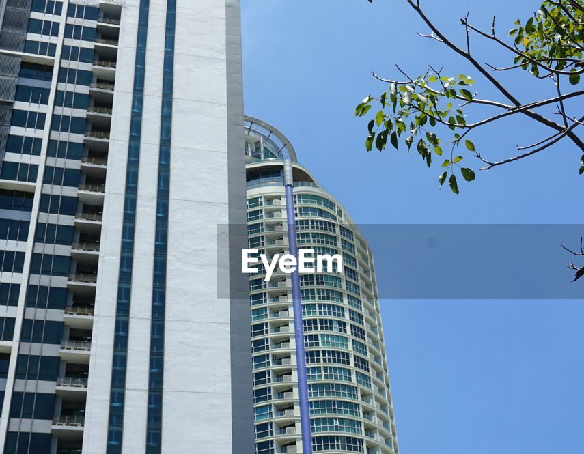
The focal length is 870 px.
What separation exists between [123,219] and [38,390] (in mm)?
10938

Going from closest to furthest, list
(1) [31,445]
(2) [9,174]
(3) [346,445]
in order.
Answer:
(1) [31,445]
(2) [9,174]
(3) [346,445]

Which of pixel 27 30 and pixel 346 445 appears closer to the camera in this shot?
pixel 27 30

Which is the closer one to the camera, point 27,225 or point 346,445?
point 27,225

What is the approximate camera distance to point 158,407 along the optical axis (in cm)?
4417

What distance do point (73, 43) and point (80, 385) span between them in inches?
959

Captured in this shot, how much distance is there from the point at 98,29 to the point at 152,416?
92.7ft

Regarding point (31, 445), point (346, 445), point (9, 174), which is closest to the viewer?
point (31, 445)

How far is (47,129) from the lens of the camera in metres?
54.3

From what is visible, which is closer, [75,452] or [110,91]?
[75,452]

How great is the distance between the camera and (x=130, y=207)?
51195mm

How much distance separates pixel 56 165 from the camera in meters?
53.1

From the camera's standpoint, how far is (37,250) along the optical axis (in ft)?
162

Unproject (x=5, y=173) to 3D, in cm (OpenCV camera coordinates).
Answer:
(-1649, -305, 5177)

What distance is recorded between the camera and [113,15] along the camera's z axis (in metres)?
60.8

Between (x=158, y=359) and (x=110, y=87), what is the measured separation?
2030cm

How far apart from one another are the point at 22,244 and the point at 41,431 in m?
11.1

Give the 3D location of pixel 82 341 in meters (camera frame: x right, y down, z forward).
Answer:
(-11.25, 6.15, 47.56)

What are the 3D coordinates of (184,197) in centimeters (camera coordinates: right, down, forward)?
(-635, -172, 5219)

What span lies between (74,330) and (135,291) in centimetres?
394

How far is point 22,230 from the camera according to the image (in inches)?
1966

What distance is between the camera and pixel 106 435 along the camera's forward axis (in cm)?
4274

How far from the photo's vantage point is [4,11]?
58313 millimetres
